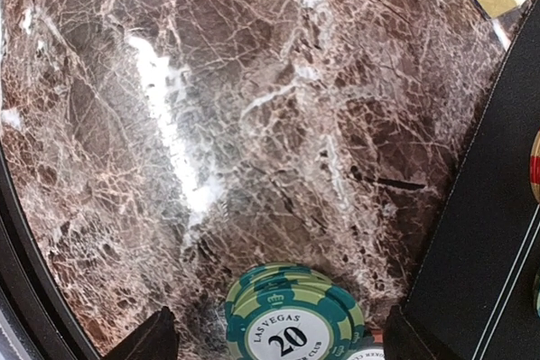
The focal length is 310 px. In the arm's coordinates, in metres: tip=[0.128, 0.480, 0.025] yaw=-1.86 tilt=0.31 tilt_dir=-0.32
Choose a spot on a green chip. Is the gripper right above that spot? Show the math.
Green chip: at (289, 334)
Going straight down, the gripper lands at: (280, 329)
Gap right in the picture ≈ 0.003 m
Gap up in the picture ≈ 0.005 m
Picture right, in the arm's axes = (cos(yaw), sin(yaw)) = (cos(-1.86), sin(-1.86)) = (-0.285, -0.958)
Picture up, in the arm's axes = (-sin(yaw), cos(yaw)) = (0.958, -0.285)
Move = gap right × picture right + gap up × picture up = 0.003 × (-0.285, -0.958) + 0.005 × (0.958, -0.285) = (0.004, -0.004) m
New position = tip + move = (0.128, 0.480) + (0.004, -0.004) = (0.132, 0.476) m
Distance to move = √(0.004² + (-0.004)²) = 0.006 m
Lined up (within 0.02 m)? 0.006 < 0.02, so yes
